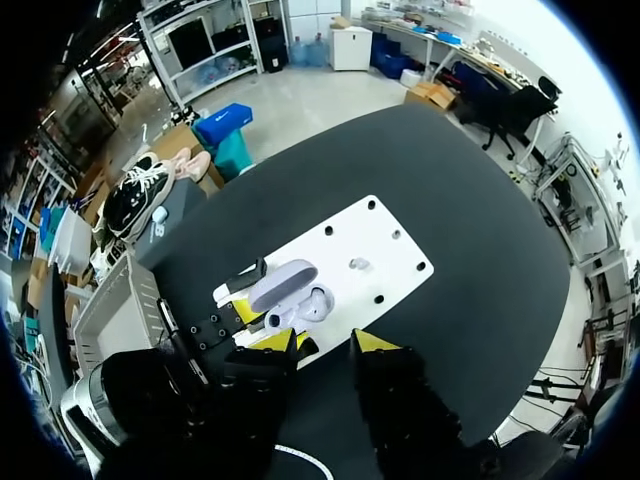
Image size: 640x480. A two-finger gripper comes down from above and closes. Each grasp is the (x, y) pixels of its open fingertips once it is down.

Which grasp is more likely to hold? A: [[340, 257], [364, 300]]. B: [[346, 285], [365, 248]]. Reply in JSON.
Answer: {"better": "B", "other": "slips"}

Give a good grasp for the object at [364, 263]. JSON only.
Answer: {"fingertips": [[352, 279], [362, 256]]}

